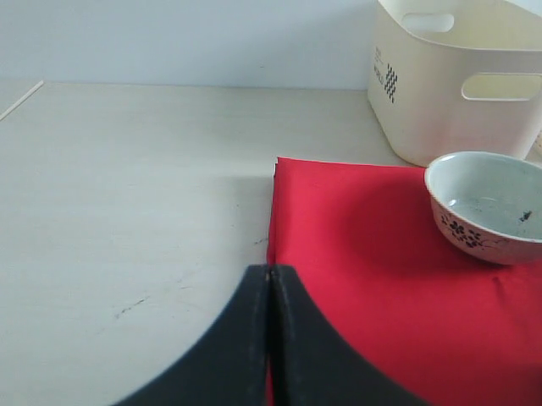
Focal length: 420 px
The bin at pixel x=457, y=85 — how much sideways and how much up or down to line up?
Right: 18.1 cm, then up: 1.9 cm.
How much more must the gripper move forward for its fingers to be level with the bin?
31.5 cm.
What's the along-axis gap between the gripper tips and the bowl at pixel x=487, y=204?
24.5 cm.
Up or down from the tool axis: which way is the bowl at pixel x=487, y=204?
Down.
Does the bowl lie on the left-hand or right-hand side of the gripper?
Right.
